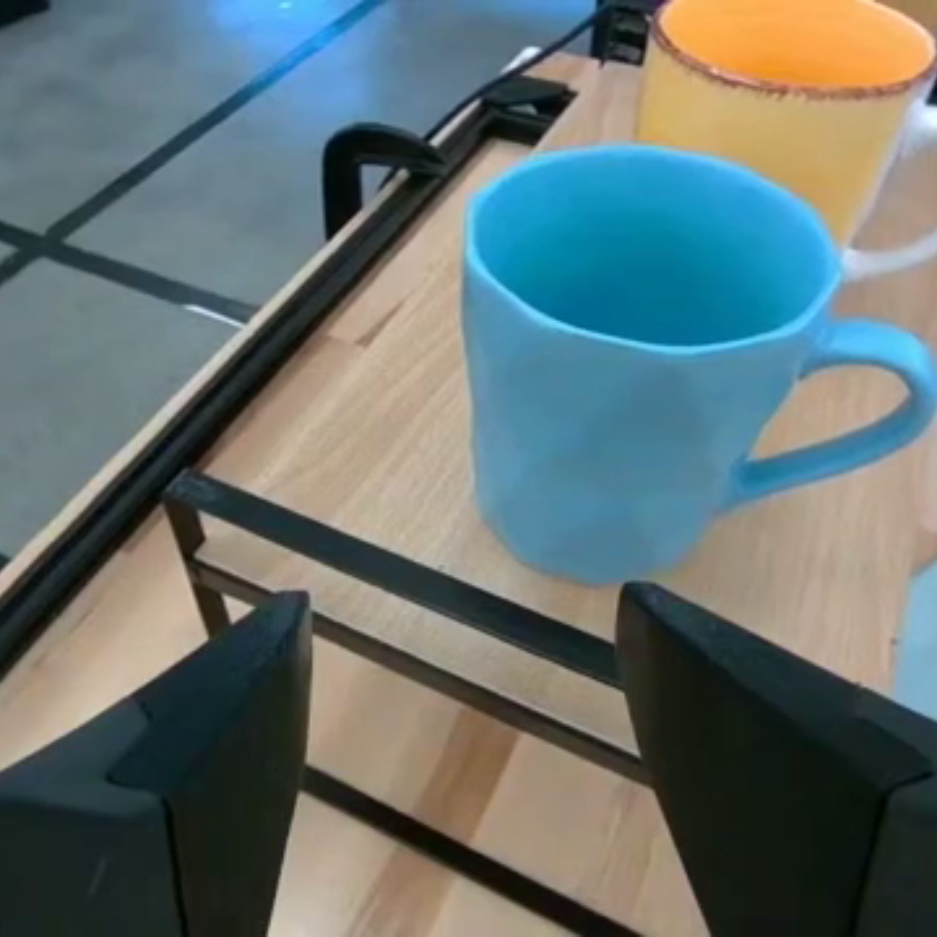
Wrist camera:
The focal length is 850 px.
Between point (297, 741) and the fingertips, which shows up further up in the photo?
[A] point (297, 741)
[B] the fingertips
B

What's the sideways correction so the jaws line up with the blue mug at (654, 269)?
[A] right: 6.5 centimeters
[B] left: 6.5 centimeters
A

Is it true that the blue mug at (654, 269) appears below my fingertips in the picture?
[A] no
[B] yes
A

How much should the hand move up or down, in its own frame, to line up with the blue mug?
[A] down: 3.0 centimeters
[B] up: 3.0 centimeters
B

